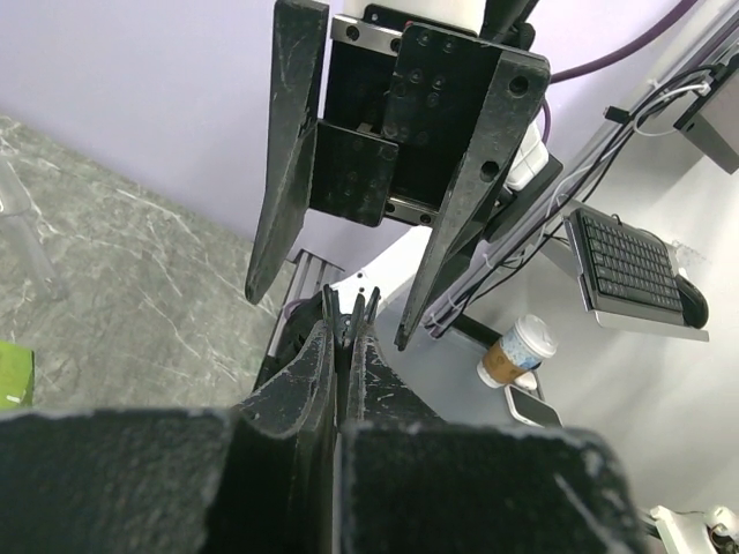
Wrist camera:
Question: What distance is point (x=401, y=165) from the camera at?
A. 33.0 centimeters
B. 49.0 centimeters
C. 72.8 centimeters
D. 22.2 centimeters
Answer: D

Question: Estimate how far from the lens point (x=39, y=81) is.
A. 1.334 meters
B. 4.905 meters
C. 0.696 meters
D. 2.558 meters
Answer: C

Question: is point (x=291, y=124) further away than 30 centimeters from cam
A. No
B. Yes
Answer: A

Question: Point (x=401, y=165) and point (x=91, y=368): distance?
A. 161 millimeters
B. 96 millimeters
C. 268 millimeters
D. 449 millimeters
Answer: D

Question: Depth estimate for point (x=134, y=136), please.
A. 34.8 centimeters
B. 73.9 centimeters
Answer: B

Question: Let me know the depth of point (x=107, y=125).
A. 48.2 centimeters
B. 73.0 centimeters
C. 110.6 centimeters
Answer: B

